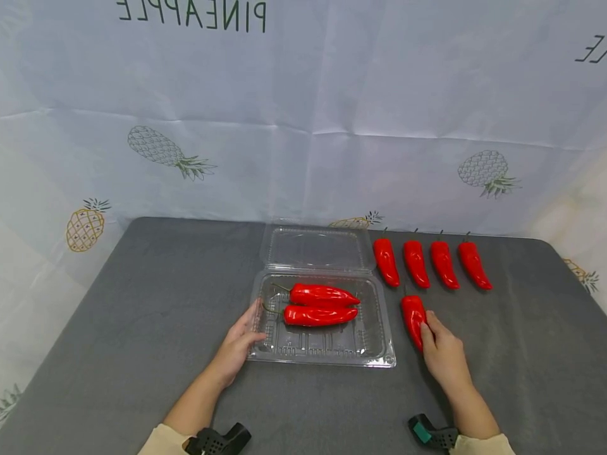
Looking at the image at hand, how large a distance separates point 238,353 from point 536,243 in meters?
0.748

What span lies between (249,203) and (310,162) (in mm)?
182

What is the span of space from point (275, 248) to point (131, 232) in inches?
12.90

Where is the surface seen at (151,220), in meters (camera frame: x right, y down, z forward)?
(-0.357, -0.018, 0.673)

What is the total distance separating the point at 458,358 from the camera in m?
0.436

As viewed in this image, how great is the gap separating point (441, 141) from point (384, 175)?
120 millimetres

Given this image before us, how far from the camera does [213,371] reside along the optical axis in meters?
0.401

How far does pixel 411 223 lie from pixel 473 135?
0.804ft

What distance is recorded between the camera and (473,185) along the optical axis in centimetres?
61.0

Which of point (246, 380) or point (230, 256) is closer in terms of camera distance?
point (246, 380)

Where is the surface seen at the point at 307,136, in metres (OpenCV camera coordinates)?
(0.007, -0.173, 0.496)

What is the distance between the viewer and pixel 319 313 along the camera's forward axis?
500mm

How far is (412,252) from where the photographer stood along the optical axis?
617 mm

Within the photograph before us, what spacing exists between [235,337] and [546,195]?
0.691m

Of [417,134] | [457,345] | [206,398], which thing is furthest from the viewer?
[417,134]

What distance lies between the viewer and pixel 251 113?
1.523ft

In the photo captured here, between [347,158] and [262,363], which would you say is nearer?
[262,363]

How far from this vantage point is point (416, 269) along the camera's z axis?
59.7 cm

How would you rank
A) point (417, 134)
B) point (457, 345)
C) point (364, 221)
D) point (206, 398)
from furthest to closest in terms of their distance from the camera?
point (364, 221) > point (417, 134) > point (457, 345) > point (206, 398)

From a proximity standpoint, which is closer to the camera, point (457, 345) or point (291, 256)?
point (457, 345)

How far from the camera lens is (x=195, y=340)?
0.486 metres

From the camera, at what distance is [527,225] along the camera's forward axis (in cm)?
68.8

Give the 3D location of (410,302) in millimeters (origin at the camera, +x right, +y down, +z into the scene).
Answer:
(199, 154, 544)
